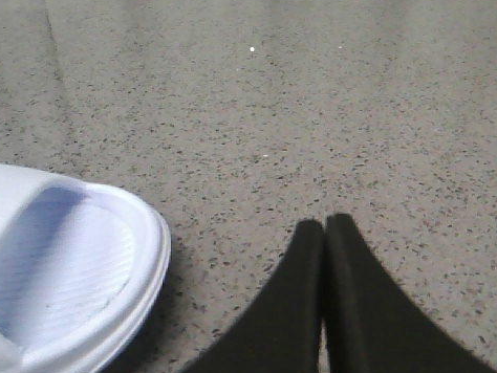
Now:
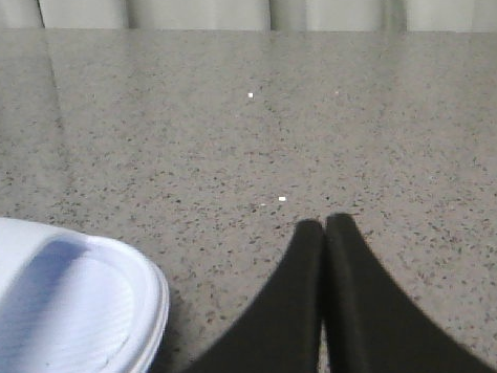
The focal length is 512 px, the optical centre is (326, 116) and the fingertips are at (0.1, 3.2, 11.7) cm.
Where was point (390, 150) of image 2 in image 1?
[395, 103]
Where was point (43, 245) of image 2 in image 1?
[41, 191]
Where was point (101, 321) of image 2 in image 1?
[101, 265]
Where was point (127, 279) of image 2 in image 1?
[128, 226]
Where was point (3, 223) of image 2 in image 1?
[1, 172]
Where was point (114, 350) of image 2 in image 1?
[115, 292]
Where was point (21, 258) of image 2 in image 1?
[18, 205]
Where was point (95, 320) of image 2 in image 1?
[96, 264]
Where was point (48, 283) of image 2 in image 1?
[49, 228]
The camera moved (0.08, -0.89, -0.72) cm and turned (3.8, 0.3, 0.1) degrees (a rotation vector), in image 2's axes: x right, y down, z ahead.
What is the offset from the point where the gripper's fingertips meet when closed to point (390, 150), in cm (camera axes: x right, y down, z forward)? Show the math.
Match in image 1: (395, 103)
Lens distortion: small
Corrected for the turn = (395, 103) rotated by (-3.8, -0.3, -0.1) degrees = (392, 137)
Shift in y = 137 - 150 = -13 px
Pixels from centre = 137 - 116 = 21 px
Depth = (focal length * move down - pixels from centre * move ahead) / shift = (512 * (-0.89) - 21 * (-0.72)) / (-13) = (-455.68 - (-15.12)) / (-13) = -440.56 / (-13) = 33.9 cm
Right of the camera = (x - centre x) * depth / focal length = (390 - 326) * 33.9 / 512 = 4.2 cm
Down from the camera = (y - centre y) * depth / focal length = (150 - 116) * 33.9 / 512 = 2.3 cm
Offset = (right, down, depth) - fingertips = (4.2, 2.3, 33.9) - (0.1, 3.2, 11.7) = (4.1, -0.9, 22.2) cm
Would closing now pinch that exact spot? no
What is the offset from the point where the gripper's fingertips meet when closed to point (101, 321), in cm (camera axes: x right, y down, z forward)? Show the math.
Match in image 1: (101, 265)
Lens distortion: small, but the parallax is too slight for a reliable depth
Estimated depth ≈ 18.5 cm
Right of the camera ≈ -8.0 cm
Down from the camera ≈ 7.3 cm
Offset = (right, down, depth) - fingertips = (-8.0, 7.3, 18.5) - (0.1, 3.2, 11.7) = (-8.1, 4.1, 6.8) cm
Would closing now pinch that exact spot? no
